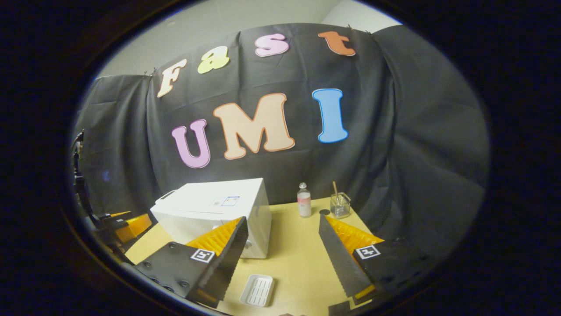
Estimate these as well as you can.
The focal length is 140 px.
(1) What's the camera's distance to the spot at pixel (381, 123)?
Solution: About 58.9 cm.
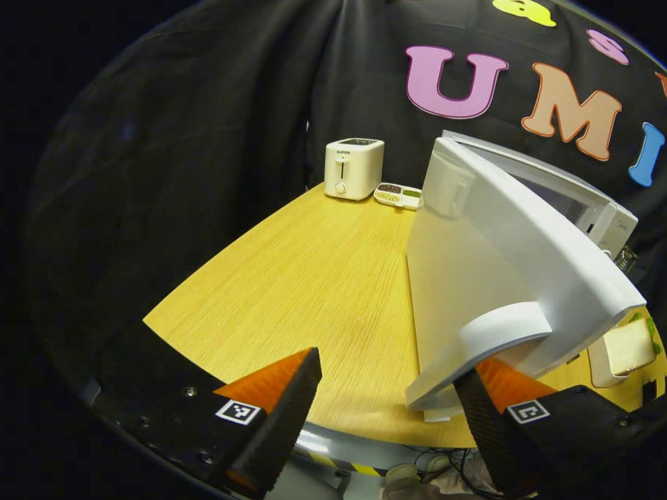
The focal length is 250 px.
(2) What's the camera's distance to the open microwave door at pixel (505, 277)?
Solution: About 11.7 cm.
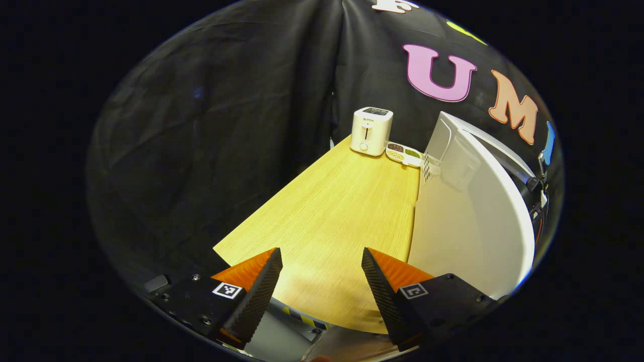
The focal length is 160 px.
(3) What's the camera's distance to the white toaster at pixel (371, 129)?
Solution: About 49.9 cm.
